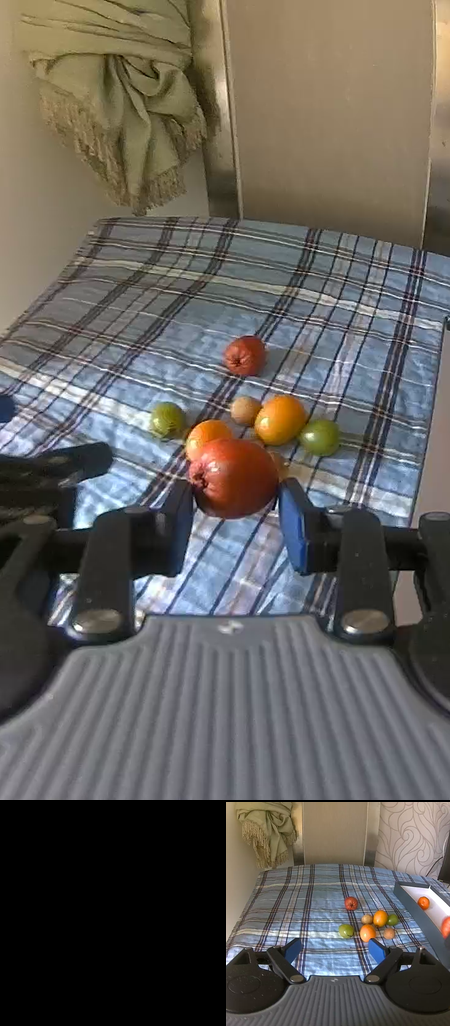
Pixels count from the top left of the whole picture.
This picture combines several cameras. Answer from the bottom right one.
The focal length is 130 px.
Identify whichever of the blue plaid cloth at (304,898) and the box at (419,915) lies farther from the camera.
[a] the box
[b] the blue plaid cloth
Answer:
b
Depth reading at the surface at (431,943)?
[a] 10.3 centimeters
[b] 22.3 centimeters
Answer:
b
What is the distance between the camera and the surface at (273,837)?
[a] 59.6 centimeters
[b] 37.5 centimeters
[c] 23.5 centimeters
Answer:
b
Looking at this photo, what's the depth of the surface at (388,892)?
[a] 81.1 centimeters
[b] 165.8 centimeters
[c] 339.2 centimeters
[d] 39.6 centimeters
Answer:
d
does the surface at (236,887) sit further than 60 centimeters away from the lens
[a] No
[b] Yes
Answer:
a
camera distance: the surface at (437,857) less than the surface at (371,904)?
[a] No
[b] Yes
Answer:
a
